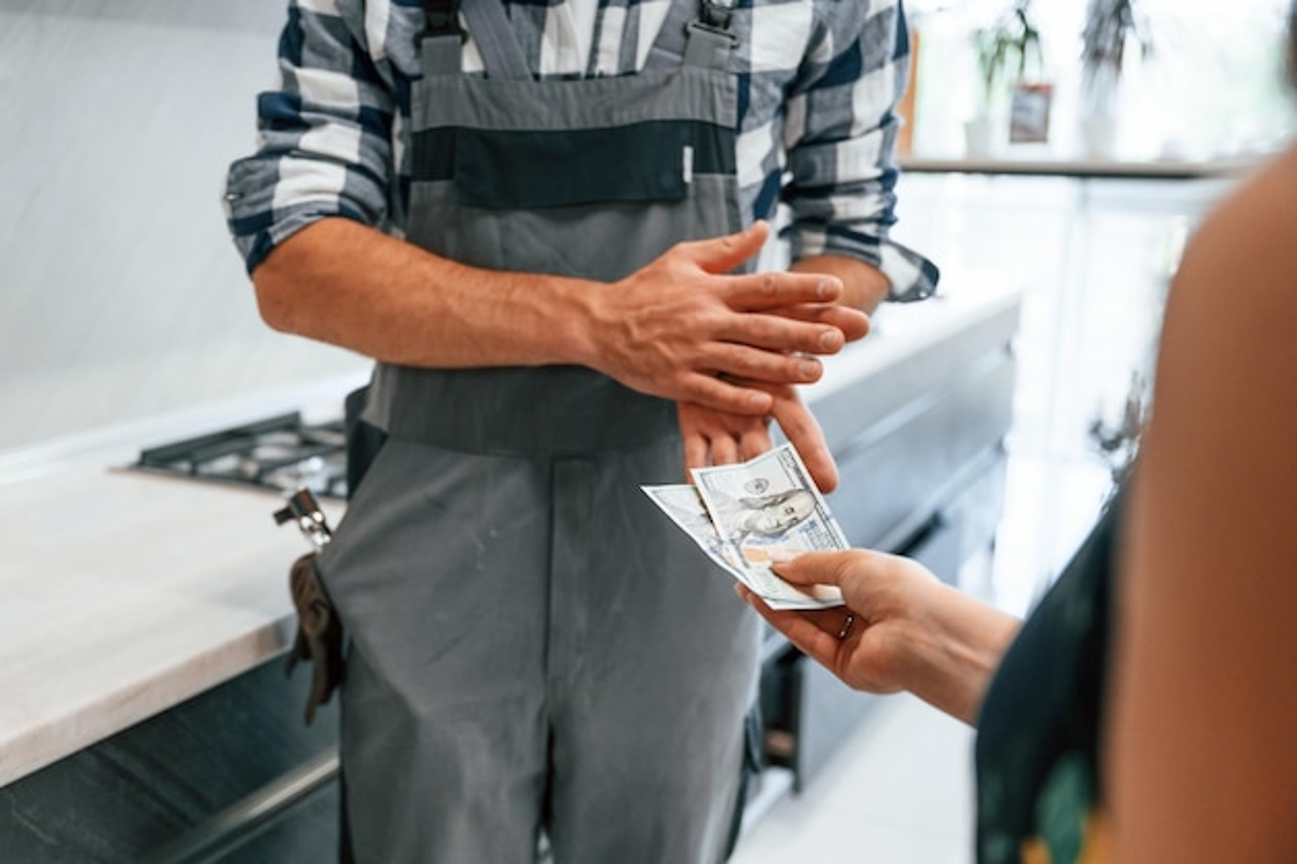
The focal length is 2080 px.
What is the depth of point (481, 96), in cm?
152.1
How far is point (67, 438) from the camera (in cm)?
202.9
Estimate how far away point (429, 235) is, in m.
1.56
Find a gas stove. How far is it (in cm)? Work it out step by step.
Pixel: (262, 456)
Edge pixels: (139, 456), (344, 456)
Span in pixels = 344 − 139 = 205 px
Actual span ≈ 20.0 cm
Depth = focal length × actual span / span in pixels = 2080 × 20.0 / 205 = 202.9 cm
